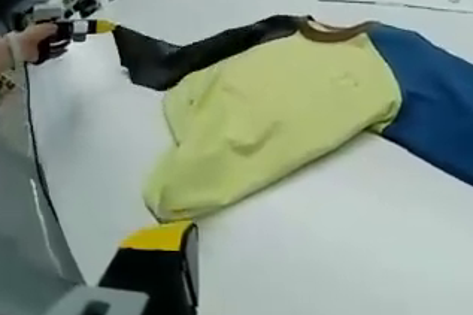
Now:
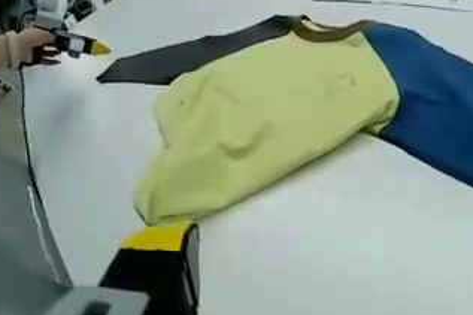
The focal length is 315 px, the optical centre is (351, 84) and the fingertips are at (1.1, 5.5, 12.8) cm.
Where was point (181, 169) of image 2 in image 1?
[190, 166]
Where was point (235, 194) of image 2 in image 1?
[241, 191]
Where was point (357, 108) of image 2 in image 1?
[361, 107]
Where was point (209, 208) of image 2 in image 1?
[216, 204]
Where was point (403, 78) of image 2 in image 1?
[406, 79]
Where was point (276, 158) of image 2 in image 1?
[282, 156]
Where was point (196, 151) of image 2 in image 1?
[205, 148]
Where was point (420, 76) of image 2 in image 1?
[422, 77]
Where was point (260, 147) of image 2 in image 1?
[267, 144]
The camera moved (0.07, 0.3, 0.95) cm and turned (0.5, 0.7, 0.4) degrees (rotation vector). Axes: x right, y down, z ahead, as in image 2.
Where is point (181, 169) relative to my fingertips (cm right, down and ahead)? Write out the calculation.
Same point in image 1: (190, 166)
Lens distortion: too large to triangulate
Depth ≈ 22.3 cm
Right of the camera ≈ -13.8 cm
Down from the camera ≈ 6.9 cm
From the fingertips = (right, down, depth) − fingertips = (-13.8, 6.9, 22.3) − (1.1, 5.5, 12.8) = (-14.9, 1.4, 9.5) cm
Between the fingers? no
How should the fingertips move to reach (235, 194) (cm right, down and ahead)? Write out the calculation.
Same point in image 1: (241, 191)
Lens distortion: too large to triangulate
Depth ≈ 23.2 cm
Right of the camera ≈ -9.4 cm
Down from the camera ≈ 8.9 cm
From the fingertips = (right, down, depth) − fingertips = (-9.4, 8.9, 23.2) − (1.1, 5.5, 12.8) = (-10.5, 3.4, 10.4) cm
Between the fingers? no
